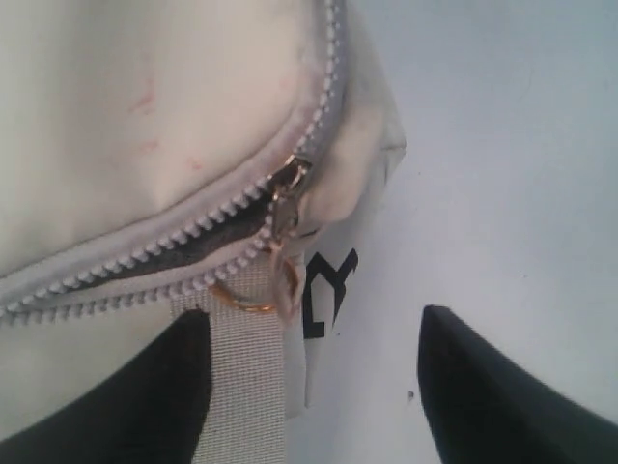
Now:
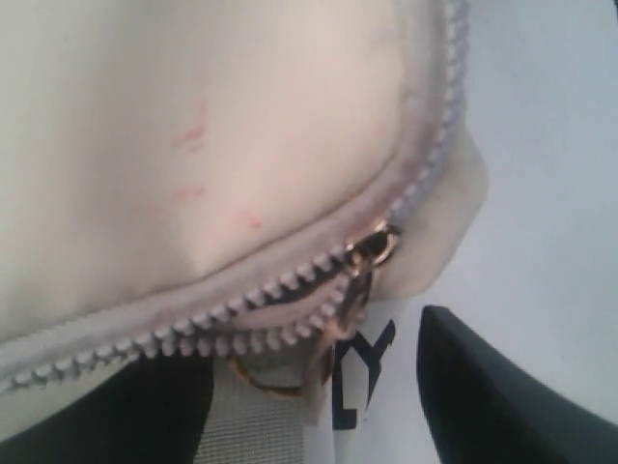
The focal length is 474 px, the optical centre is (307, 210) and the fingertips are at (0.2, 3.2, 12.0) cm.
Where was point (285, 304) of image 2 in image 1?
[232, 230]
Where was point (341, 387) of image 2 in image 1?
[310, 304]
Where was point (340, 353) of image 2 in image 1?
[309, 277]
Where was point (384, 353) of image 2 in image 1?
[348, 276]
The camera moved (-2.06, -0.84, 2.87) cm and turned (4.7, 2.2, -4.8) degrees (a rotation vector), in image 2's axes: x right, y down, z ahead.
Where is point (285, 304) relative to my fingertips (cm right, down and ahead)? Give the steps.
Match in image 1: (232, 230)
Lens distortion: small
Without the rotation = (232, 230) rotated by (-4.7, -2.2, 4.8) degrees = (210, 262)
Shift in x = 210 - 285 = -75 px
Pixels from centre = 210 - 307 = -97 px
Depth = (focal length * move right - pixels from centre * move ahead) / shift = (474 * (-2.06) - (-97) * 2.87) / (-75) = (-976.44 - (-278.39)) / (-75) = -698.05 / (-75) = 9.3 cm
Right of the camera = (x - centre x) * depth / focal length = (285 - 307) * 9.3 / 474 = -0.4 cm
Down from the camera = (y - centre y) * depth / focal length = (304 - 210) * 9.3 / 474 = 1.8 cm
From the fingertips = (right, down, depth) - fingertips = (-0.4, 1.8, 9.3) - (0.2, 3.2, 12.0) = (-0.6, -1.4, -2.7) cm
Would closing now pinch that exact spot? no
